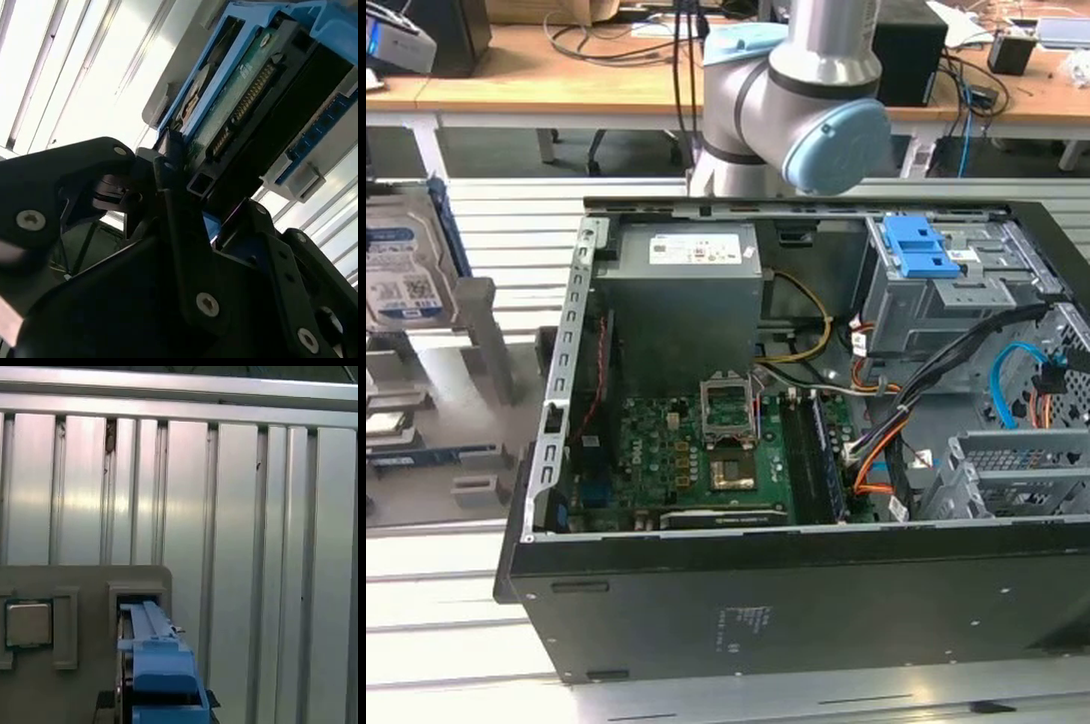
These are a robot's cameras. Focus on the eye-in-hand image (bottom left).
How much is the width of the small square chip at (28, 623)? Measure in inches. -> roughly 1.3 in
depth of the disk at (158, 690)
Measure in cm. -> roughly 11.4 cm
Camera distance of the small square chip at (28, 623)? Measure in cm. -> roughly 30.0 cm
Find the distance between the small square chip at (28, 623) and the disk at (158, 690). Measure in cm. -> roughly 20.3 cm
